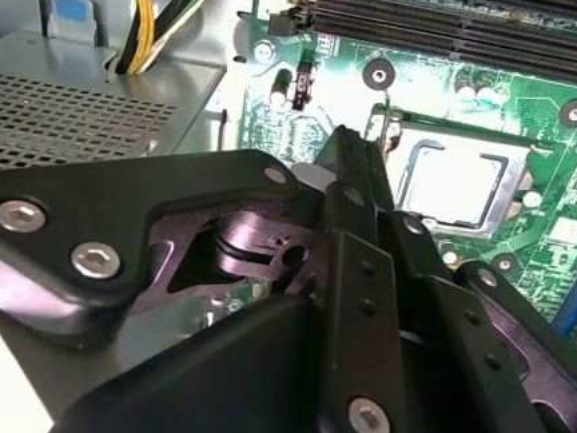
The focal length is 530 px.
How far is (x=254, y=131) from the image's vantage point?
21.5 cm

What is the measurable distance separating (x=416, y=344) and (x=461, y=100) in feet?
0.42

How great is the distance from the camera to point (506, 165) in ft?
0.67

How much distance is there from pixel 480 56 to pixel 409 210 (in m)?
0.07

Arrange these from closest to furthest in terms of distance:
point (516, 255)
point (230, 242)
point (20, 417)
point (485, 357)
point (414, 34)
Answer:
point (20, 417), point (485, 357), point (230, 242), point (414, 34), point (516, 255)

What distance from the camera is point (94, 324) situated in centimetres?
6.9

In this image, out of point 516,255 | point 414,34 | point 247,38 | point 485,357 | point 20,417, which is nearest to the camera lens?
point 20,417

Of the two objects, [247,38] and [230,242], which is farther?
[247,38]

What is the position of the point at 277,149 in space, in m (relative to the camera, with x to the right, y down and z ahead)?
(-0.005, -0.028, 0.218)

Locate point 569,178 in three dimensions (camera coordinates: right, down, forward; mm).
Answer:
(114, -15, 207)

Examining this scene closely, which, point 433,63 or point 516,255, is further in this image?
point 516,255

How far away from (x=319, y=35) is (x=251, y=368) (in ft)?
0.47

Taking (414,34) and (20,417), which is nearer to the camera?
(20,417)

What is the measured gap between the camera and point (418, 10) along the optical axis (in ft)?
0.57

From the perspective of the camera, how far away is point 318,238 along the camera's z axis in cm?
10.9

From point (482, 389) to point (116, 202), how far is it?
0.06 metres

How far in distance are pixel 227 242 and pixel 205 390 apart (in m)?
0.05

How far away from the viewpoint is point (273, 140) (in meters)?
0.22

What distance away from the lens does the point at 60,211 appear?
77mm

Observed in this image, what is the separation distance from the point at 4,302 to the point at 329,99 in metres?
0.15

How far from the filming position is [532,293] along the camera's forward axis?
0.804 ft

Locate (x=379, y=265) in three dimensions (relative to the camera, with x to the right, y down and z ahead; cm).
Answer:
(1.7, 0.9, 9.9)

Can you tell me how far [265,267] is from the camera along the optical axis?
11.7 cm
